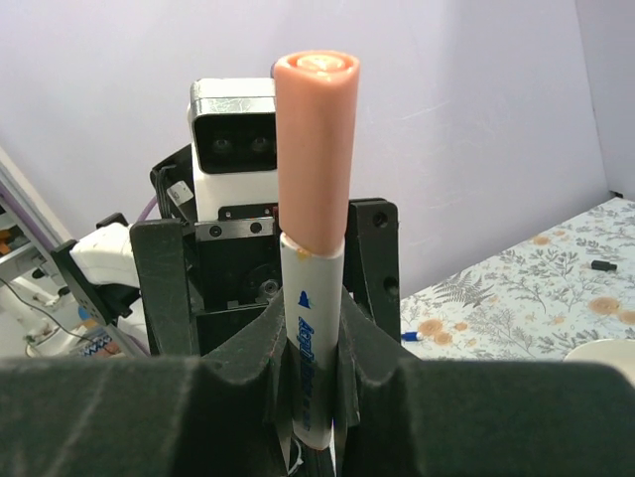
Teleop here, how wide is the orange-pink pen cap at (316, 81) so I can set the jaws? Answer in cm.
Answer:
1.4cm
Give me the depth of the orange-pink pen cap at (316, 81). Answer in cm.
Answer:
6.2cm
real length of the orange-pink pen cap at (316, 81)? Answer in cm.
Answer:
3.7cm
